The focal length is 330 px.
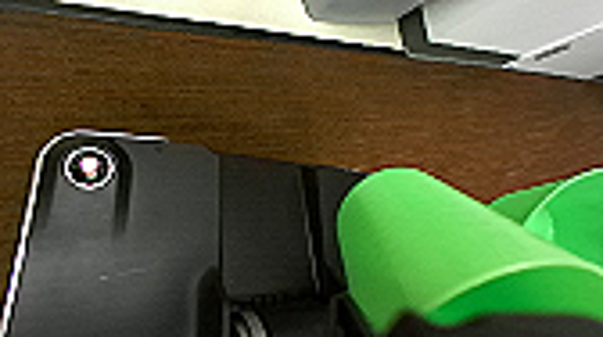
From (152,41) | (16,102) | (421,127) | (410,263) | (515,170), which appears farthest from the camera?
(515,170)

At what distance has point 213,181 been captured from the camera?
19.53 inches

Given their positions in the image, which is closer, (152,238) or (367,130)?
(152,238)

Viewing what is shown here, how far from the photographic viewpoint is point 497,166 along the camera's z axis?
4.759ft

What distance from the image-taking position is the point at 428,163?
1230 millimetres

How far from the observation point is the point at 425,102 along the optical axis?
128.8 cm

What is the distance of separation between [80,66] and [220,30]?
0.32 meters

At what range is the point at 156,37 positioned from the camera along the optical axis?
792 millimetres

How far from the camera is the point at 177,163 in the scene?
0.48m

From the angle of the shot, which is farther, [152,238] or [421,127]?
[421,127]

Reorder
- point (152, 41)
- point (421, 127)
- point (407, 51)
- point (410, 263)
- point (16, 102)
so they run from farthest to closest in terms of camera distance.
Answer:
point (421, 127)
point (407, 51)
point (152, 41)
point (16, 102)
point (410, 263)

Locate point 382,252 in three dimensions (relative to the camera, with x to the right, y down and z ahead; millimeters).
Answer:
(37, 39, 151)

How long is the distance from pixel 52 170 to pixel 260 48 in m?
0.66

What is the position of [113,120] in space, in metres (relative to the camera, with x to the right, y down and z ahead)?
(-0.412, -0.107, 0.714)

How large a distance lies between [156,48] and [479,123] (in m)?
1.34

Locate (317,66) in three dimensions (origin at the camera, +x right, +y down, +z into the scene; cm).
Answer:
(5.2, -32.9, 104.5)

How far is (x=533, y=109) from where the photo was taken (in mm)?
1650

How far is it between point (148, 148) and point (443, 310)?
0.43 m

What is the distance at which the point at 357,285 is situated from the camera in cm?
16.2

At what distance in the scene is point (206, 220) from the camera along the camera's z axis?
0.47m

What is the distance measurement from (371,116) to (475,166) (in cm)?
57.9

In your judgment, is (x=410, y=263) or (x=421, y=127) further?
(x=421, y=127)

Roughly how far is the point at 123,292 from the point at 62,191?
5.73 inches
